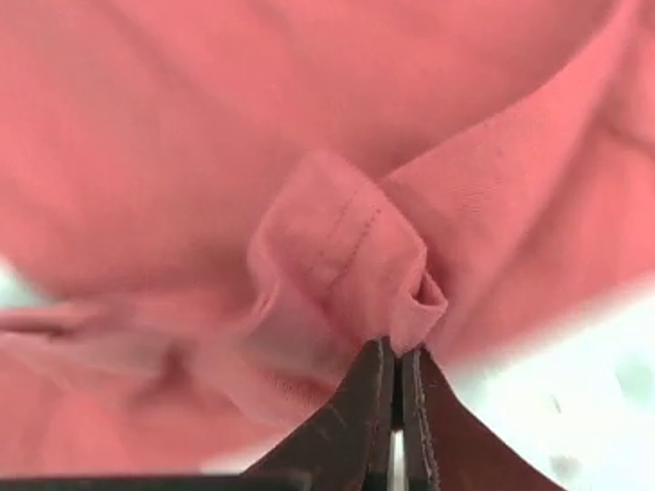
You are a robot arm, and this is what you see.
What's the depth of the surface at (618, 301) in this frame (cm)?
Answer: 18.5 cm.
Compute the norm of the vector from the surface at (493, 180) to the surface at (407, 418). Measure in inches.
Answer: Approximately 3.3 in.
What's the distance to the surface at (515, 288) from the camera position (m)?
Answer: The surface at (515, 288) sits about 0.181 m away.
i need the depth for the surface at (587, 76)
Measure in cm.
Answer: It's roughly 16.3 cm from the lens.
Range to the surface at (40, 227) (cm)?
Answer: Around 19.8 cm.
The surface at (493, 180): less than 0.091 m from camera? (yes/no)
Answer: No.
